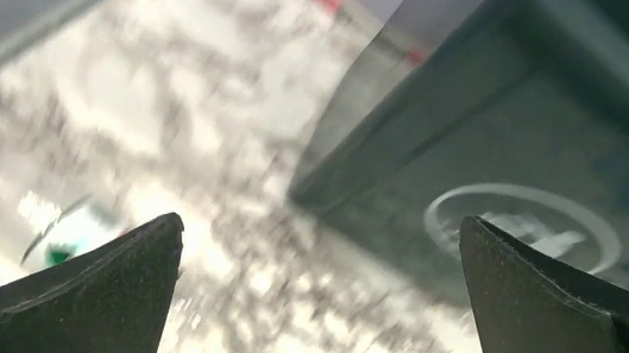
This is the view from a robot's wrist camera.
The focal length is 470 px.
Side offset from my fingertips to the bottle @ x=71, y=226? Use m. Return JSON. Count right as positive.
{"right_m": -0.182}
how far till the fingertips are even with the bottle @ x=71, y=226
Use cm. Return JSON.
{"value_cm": 9.5}
